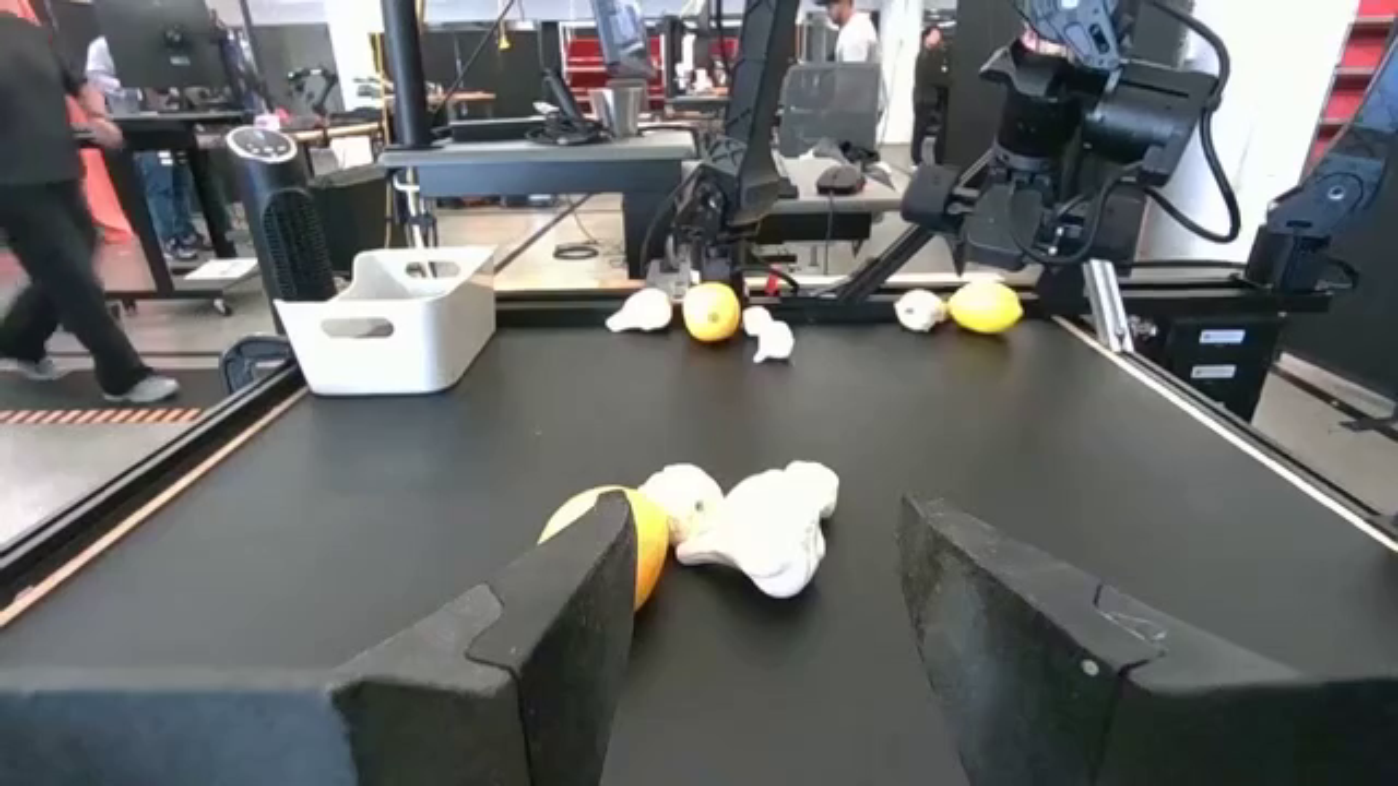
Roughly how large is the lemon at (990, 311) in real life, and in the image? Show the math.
Physical size ≈ 5.7 cm
Edges: (965, 287), (1007, 328)
Size in the image = √((1007 − 965)² + (328 − 287)²) = 59 px
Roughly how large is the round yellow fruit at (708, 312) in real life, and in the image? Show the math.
Physical size ≈ 5.5 cm
Edges: (684, 319), (739, 305)
Size in the image = √((739 − 684)² + (319 − 305)²) = 57 px
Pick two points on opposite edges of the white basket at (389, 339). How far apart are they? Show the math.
Physical size ≈ 18.4 cm
Edges: (285, 325), (495, 319)
Size in the image = √((495 − 285)² + (325 − 319)²) = 210 px
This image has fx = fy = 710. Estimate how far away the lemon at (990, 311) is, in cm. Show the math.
Distance = focal length × physical size / size in the image = 710 × 5.7 / 59 = 68.6 cm
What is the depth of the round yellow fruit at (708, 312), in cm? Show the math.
Distance = focal length × physical size / size in the image = 710 × 5.5 / 57 = 68.5 cm
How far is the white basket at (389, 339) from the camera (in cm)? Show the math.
Distance = focal length × physical size / size in the image = 710 × 18.4 / 210 = 62.2 cm
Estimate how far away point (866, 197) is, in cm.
106.2
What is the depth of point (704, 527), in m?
0.366
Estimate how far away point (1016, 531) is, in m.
0.397
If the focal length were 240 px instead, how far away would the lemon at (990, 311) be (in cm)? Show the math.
Distance = focal length × physical size / size in the image = 240 × 5.7 / 59 = 23.2 cm
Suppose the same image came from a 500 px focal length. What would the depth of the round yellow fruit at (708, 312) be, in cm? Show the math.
Distance = focal length × physical size / size in the image = 500 × 5.5 / 57 = 48.2 cm
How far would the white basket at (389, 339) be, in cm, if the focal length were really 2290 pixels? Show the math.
Distance = focal length × physical size / size in the image = 2290 × 18.4 / 210 = 200.6 cm
